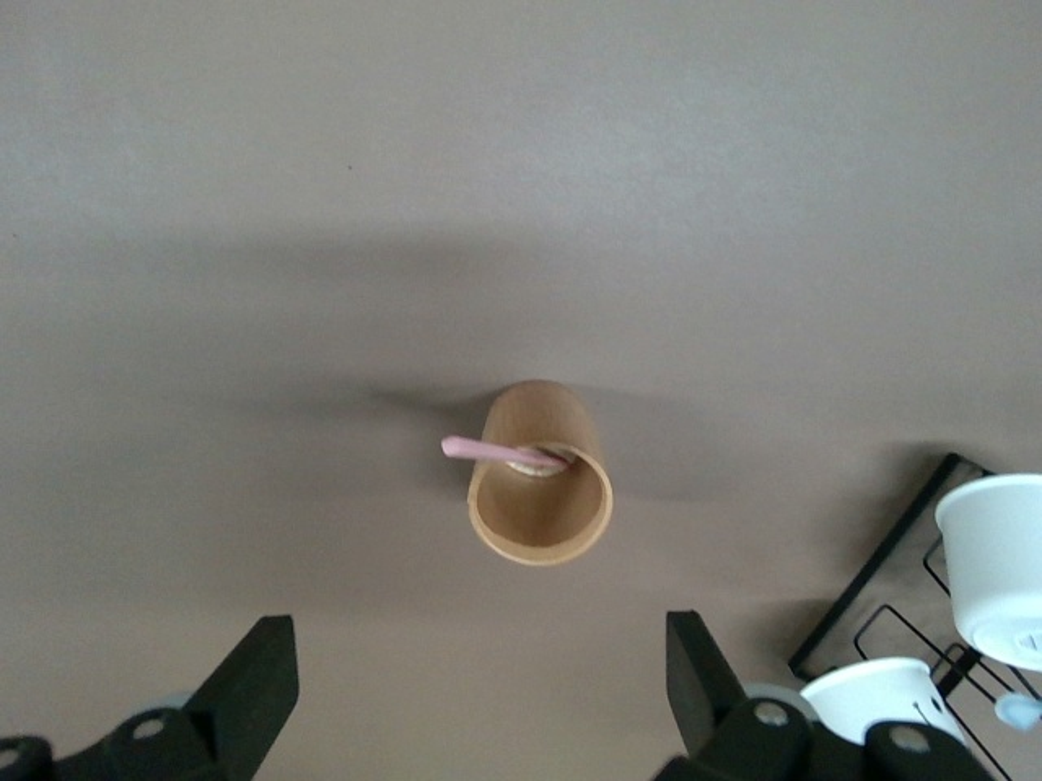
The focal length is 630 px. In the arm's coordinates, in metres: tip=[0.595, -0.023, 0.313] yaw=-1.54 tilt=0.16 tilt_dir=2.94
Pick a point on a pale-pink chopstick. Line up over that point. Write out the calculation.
Pale-pink chopstick: at (453, 446)
Where the gripper would land: (521, 360)
Offset right in the picture ≈ -0.026 m
Offset up in the picture ≈ 0.000 m
Picture right, in the arm's axes = (cos(yaw), sin(yaw)) = (cos(-1.54), sin(-1.54)) = (0.031, -1.000)
Picture up, in the arm's axes = (-sin(yaw), cos(yaw)) = (1.000, 0.031)
Move = offset right · picture right + offset up · picture up = -0.026 · (0.031, -1.000) + 0.000 · (1.000, 0.031) = (-0.001, 0.026) m
Target = tip + move = (0.595, -0.023) + (-0.001, 0.026) = (0.594, 0.003) m
Distance to move = √((-0.001)² + 0.026²) = 0.026 m
Lined up to begin with (within 0.02 m)? 0.026 ≥ 0.02, so no
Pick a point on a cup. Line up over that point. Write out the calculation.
Cup: at (538, 516)
Where the gripper would land: (521, 360)
Offset right in the picture ≈ 0.011 m
Offset up in the picture ≈ -0.090 m
Picture right, in the arm's axes = (cos(yaw), sin(yaw)) = (cos(-1.54), sin(-1.54)) = (0.031, -1.000)
Picture up, in the arm's axes = (-sin(yaw), cos(yaw)) = (1.000, 0.031)
Move = offset right · picture right + offset up · picture up = 0.011 · (0.031, -1.000) + (-0.090) · (1.000, 0.031) = (-0.090, -0.014) m
Target = tip + move = (0.595, -0.023) + (-0.090, -0.014) = (0.505, -0.037) m
Distance to move = √((-0.090)² + (-0.014)²) = 0.091 m
Lined up to begin with (within 0.02 m)? 0.091 ≥ 0.02, so no
